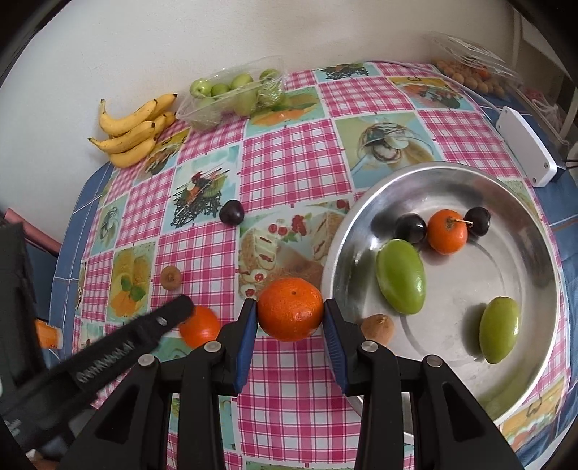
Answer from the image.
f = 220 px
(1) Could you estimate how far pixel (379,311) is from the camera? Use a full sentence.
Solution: From the viewpoint of this photo, pixel (379,311) is 15.6 centimetres away.
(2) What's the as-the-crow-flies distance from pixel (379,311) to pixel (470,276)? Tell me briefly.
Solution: Straight-line distance, pixel (379,311) to pixel (470,276): 8.9 centimetres.
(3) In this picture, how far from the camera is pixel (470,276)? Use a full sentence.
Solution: Measured from the camera, pixel (470,276) is 14.1 centimetres away.
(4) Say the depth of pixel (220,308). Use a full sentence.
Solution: The depth of pixel (220,308) is 19.7 centimetres.
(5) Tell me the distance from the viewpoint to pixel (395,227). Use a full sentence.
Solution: In camera coordinates, pixel (395,227) has a depth of 16.7 centimetres.
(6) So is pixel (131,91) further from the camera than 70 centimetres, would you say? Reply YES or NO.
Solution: NO
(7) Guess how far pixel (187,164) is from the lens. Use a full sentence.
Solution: In this image, the depth of pixel (187,164) is roughly 29.4 centimetres.
